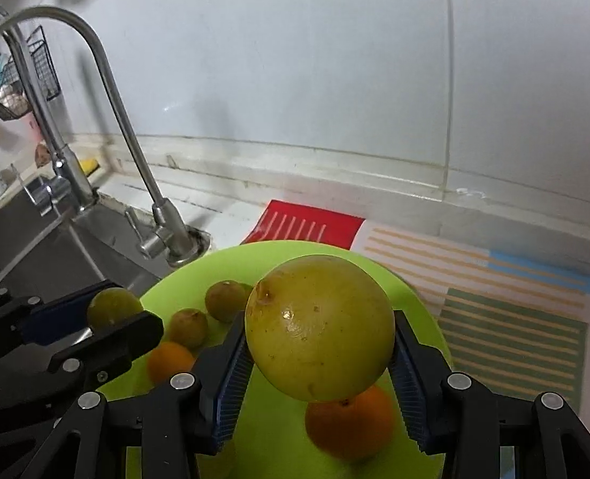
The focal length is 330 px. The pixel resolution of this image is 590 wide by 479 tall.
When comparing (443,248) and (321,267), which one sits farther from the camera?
(443,248)

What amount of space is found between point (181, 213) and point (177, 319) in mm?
179

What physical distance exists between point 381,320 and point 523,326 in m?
0.144

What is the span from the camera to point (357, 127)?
0.233 metres

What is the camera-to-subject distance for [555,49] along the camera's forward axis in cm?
11.7

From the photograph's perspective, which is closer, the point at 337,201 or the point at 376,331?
the point at 376,331

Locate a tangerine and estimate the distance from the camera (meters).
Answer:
[349,422], 0.125 meters

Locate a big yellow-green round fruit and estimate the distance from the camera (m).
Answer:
[320, 326], 0.089 m

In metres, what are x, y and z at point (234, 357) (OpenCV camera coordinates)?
(-0.019, 0.036, 0.094)

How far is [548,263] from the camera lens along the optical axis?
184mm

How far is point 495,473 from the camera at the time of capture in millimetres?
43

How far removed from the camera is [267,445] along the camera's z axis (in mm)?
152

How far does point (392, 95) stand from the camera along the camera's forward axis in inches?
7.87

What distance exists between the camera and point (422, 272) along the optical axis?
0.711ft

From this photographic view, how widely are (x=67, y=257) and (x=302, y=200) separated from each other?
1.089ft

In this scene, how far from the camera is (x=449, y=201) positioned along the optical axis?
21.5cm

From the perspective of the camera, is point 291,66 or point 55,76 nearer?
point 291,66

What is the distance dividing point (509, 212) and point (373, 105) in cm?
12.3

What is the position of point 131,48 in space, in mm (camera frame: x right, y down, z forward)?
(-197, -220, 304)
